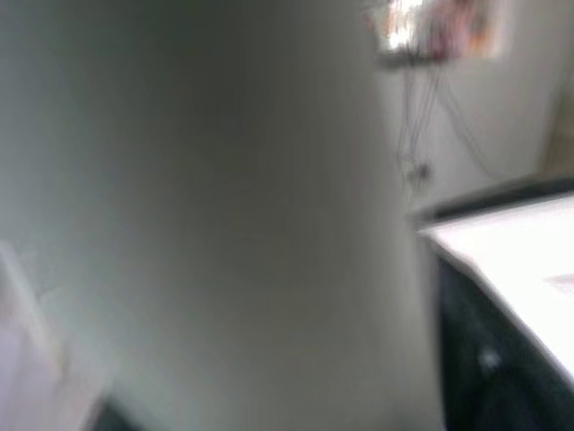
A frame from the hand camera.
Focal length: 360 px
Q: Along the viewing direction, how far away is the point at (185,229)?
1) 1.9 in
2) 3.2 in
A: 1)
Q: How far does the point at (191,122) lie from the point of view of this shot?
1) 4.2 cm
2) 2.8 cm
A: 1)
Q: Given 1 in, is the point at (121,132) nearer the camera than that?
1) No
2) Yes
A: 1)
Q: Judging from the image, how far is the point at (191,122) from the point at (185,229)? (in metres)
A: 0.014 m
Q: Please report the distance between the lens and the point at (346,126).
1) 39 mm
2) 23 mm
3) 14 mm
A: 1)
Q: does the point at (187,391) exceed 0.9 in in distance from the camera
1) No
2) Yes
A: 2)
